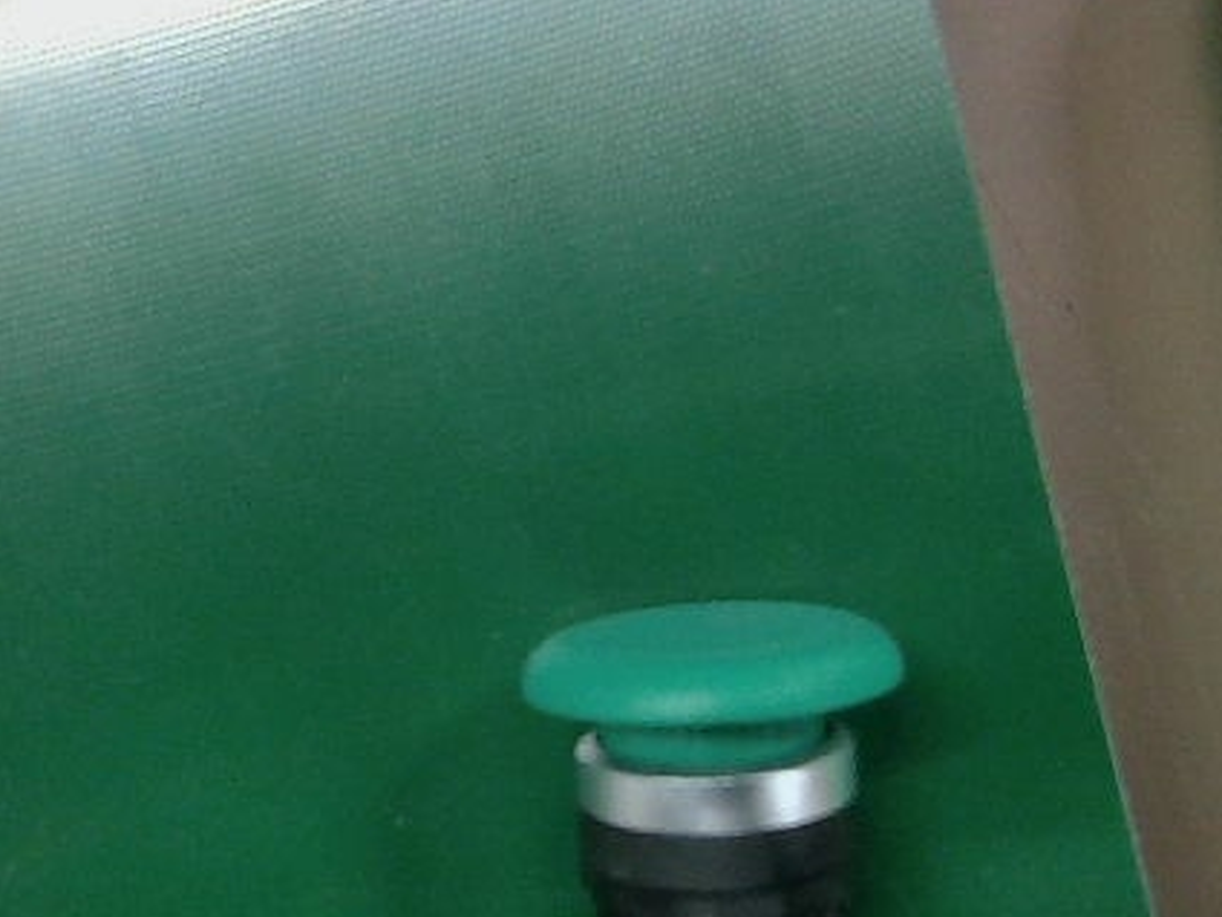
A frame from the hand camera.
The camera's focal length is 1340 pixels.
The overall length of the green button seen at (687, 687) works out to 4.0 cm.
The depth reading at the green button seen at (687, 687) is 13.4 cm.
